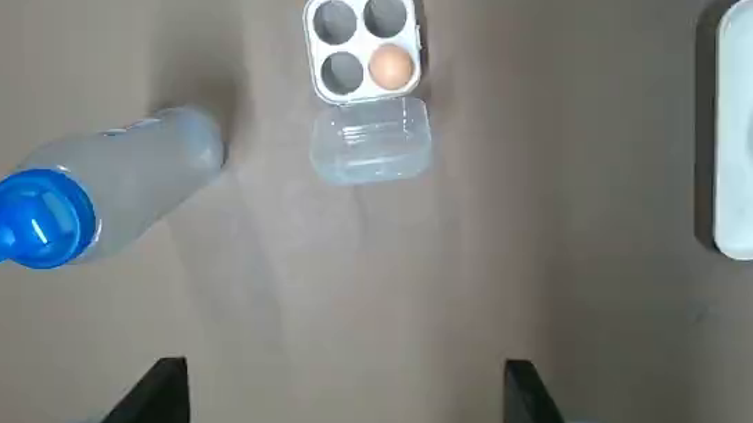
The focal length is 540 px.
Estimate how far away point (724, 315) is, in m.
0.589
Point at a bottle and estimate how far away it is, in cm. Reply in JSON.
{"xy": [85, 196], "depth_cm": 33.1}
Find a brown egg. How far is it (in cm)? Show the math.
Pixel: (390, 61)
Edge pixels: (375, 51), (407, 82)
Size in pixels = √((407 - 375)² + (82 - 51)²) = 45 px
Physical size ≈ 4.0 cm
Depth = focal length × physical size / size in pixels = 540 × 4.0 / 45 = 48.0 cm
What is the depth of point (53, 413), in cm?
64.7
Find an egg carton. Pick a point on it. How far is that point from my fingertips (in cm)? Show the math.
Where the fingertips would meet: pixel (349, 368), depth ≈ 15.6 cm
Egg carton: pixel (362, 18), depth ≈ 49.3 cm
Ahead = object depth - fingertip depth = 49.3 - 15.6 = 33.7 cm
Right of the fingertips ≈ -0.6 cm
Down from the fingertips ≈ -21.1 cm
Total distance = √(ahead² + right² + down²) = √(33.7² + (-0.6)² + (-21.1)²) = 39.8 cm
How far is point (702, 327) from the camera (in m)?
0.594
